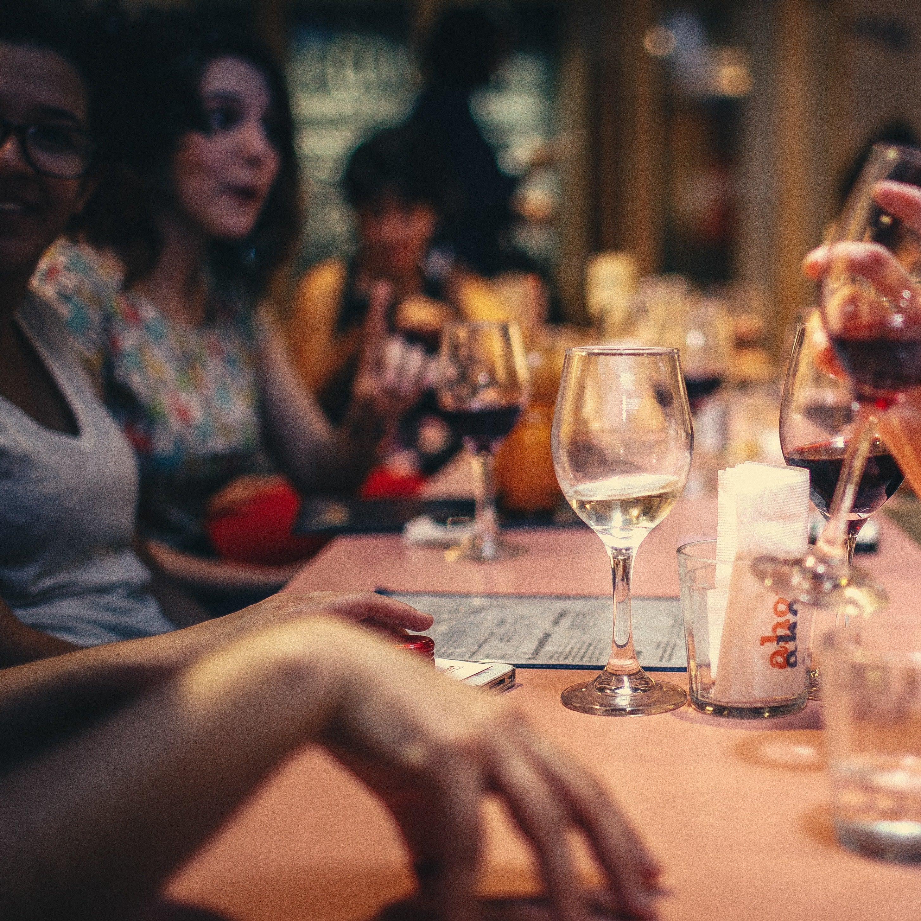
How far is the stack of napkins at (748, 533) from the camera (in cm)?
69.4
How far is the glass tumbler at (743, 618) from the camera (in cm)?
70.6
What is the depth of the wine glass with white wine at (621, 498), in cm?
75.7
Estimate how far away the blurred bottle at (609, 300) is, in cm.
314.3
